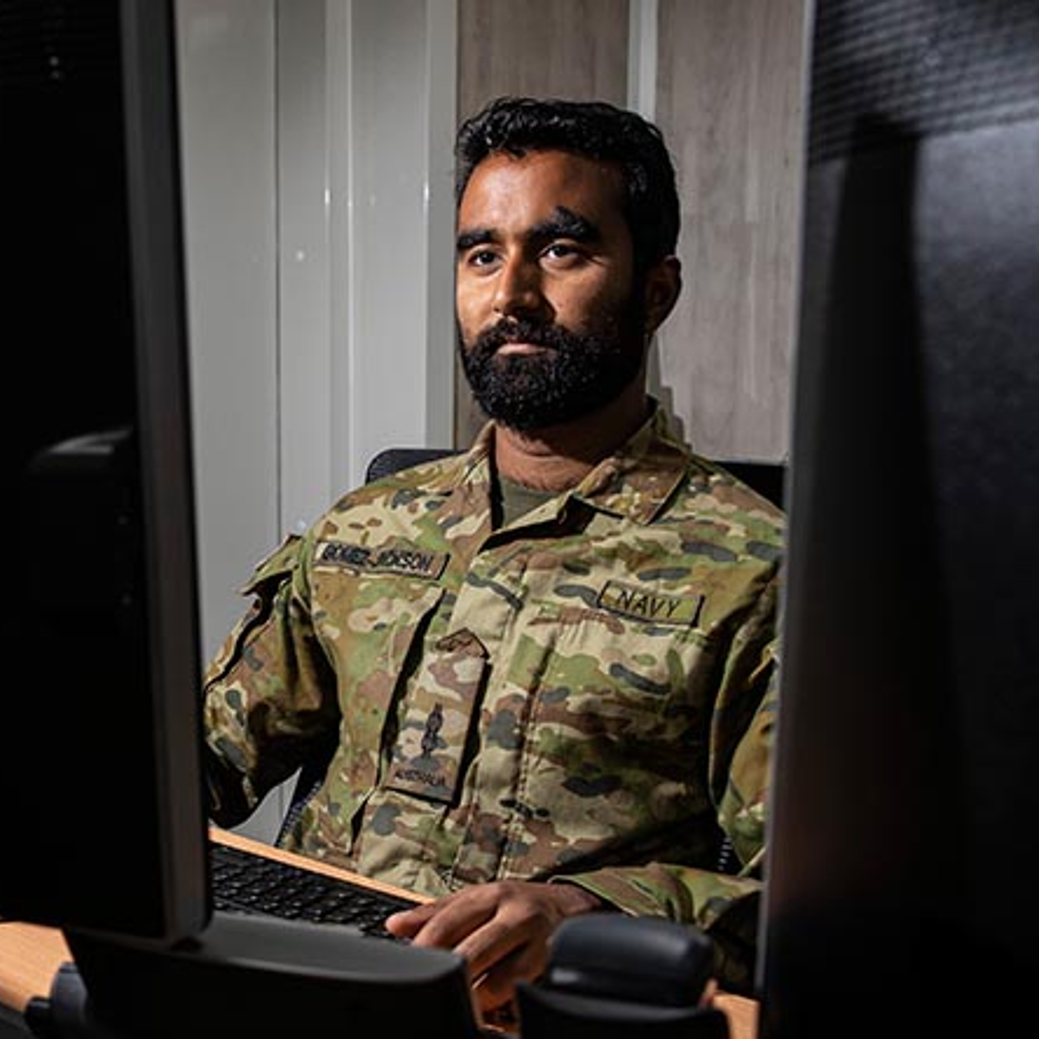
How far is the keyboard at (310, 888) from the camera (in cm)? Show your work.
Edge pixels: (209, 846), (414, 906)
Real span ≈ 15.4 cm
Span in the image = √((414 − 209)² + (906 − 846)²) = 214 px
Focal length ≈ 1390 px
Distance = focal length × real span / span in the image = 1390 × 15.4 / 214 = 100.0 cm
